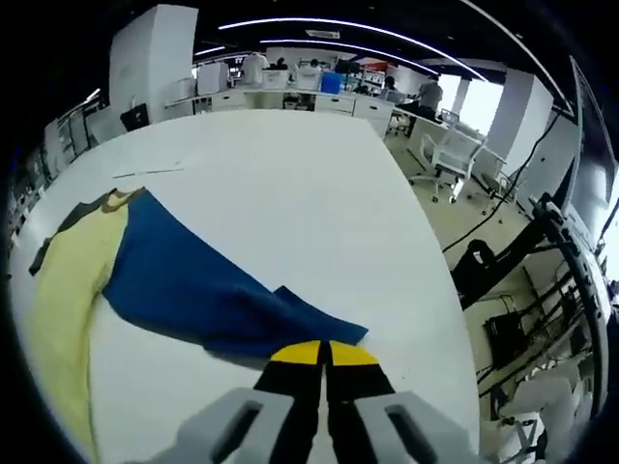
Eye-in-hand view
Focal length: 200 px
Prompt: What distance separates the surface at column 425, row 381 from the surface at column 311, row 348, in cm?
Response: 12.3 centimetres

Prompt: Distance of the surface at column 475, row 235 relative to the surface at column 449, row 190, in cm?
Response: 80.9 centimetres

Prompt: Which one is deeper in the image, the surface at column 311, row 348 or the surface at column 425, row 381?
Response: The surface at column 425, row 381

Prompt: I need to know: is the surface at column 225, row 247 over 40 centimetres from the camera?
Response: No

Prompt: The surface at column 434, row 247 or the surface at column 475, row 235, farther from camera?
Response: The surface at column 475, row 235

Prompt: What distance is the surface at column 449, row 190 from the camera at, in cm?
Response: 214.2 centimetres

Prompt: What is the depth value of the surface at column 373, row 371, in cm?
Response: 7.3 centimetres

